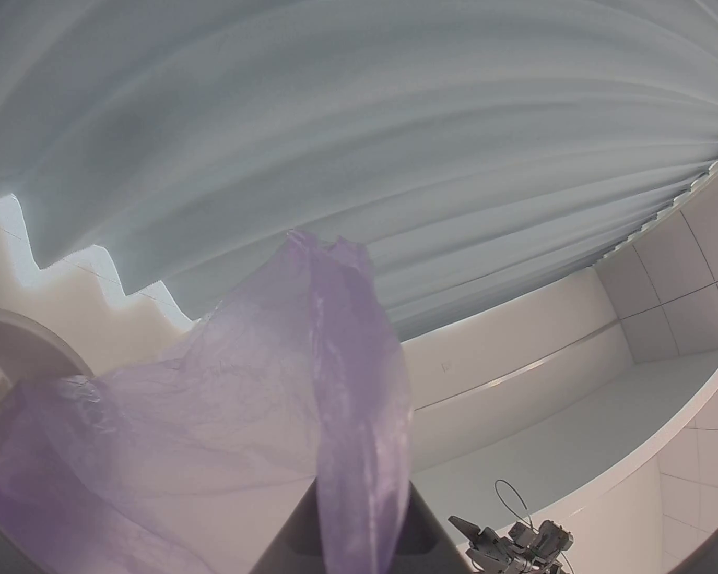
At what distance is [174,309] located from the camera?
69.4 cm

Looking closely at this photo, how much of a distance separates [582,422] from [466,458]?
107.0cm

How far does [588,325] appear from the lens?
2.02 meters

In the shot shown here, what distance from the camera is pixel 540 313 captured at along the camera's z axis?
6.949 ft

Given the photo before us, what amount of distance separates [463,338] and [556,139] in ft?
6.22

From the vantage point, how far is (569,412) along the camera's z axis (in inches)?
72.37

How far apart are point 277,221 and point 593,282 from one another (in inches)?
113.88

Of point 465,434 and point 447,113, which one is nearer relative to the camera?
point 447,113

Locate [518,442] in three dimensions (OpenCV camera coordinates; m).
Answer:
(1.334, 1.265, 1.826)

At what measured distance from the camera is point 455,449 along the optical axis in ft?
6.38

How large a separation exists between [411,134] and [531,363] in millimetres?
2283

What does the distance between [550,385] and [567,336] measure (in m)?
0.47

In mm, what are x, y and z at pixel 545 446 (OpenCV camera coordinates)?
(1535, 1267, 1711)

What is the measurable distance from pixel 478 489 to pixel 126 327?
236.6 cm

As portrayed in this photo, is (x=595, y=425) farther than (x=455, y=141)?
Yes

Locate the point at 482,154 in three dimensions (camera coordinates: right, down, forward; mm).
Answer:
(248, -272, 495)

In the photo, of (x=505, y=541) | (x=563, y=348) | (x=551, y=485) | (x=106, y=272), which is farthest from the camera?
(x=563, y=348)

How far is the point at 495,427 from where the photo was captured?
1.94m

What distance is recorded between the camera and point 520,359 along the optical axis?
80.75 inches

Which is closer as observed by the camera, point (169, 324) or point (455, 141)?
point (455, 141)

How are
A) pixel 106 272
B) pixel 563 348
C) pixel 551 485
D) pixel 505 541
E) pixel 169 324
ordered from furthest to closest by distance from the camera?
1. pixel 563 348
2. pixel 551 485
3. pixel 169 324
4. pixel 106 272
5. pixel 505 541

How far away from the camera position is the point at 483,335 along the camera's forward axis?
2151 millimetres

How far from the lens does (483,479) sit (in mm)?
1697
